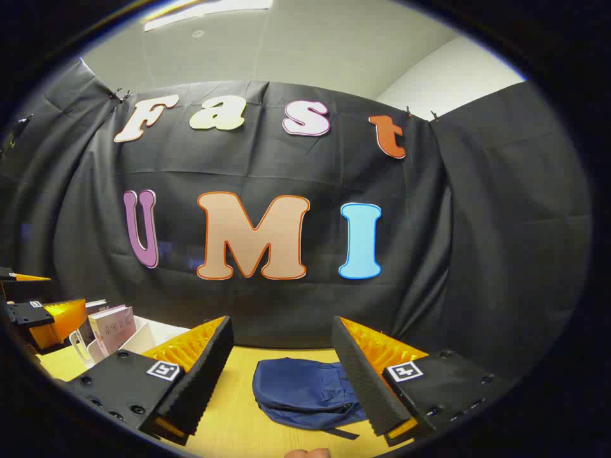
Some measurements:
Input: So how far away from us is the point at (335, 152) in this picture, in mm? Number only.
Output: 714
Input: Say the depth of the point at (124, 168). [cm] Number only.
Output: 47
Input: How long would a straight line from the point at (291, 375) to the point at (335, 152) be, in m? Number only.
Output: 0.85
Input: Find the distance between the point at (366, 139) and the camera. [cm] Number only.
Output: 74
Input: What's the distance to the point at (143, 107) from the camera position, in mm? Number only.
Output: 475
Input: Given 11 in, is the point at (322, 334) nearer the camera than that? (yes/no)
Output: no
